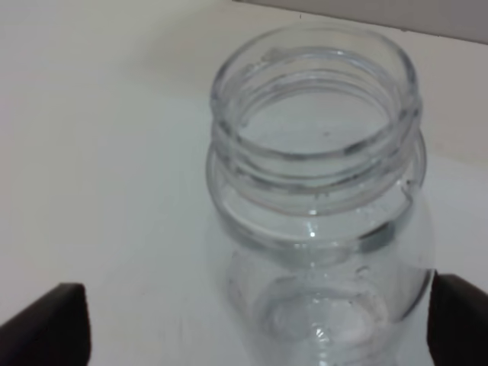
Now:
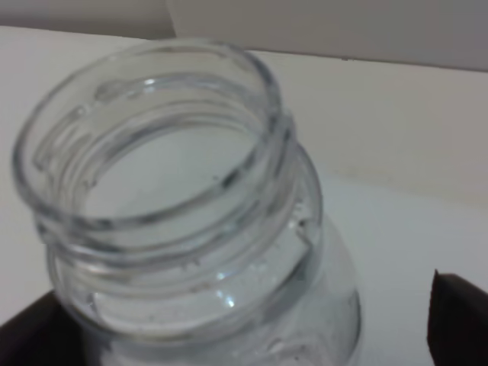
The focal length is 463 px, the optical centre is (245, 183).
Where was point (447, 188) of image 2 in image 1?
[478, 157]
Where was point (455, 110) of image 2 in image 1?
out of view
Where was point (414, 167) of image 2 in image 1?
[448, 134]
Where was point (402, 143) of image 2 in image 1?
[439, 111]
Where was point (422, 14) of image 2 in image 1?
out of view
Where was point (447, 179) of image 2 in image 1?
[478, 148]
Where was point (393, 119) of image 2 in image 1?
[433, 88]
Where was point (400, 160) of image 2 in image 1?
[436, 127]
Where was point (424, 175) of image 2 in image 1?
[457, 143]
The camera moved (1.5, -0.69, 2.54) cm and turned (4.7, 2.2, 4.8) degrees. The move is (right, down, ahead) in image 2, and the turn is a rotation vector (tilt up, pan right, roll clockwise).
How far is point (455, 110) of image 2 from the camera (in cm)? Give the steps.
In image 1: out of view, so can't triangulate
Depth ~ 29.1 cm
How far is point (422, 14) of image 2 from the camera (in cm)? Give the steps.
In image 1: out of view, so can't triangulate
Depth ~ 28.2 cm
